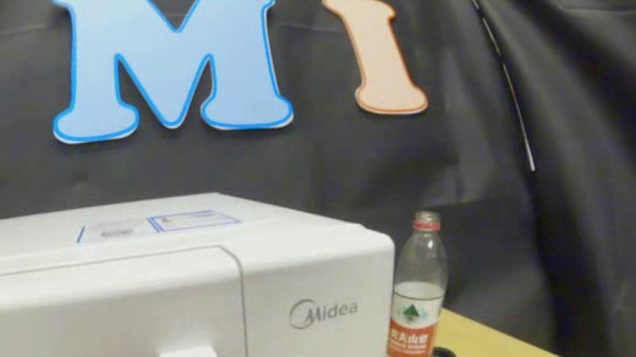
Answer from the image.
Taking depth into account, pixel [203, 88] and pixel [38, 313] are 20 in apart.
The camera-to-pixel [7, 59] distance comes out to 15 in.
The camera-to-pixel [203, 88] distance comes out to 22 in.
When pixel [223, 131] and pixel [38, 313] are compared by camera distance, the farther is pixel [223, 131].
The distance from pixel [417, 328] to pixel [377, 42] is 24 in.
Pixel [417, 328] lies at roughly 17 in from the camera.
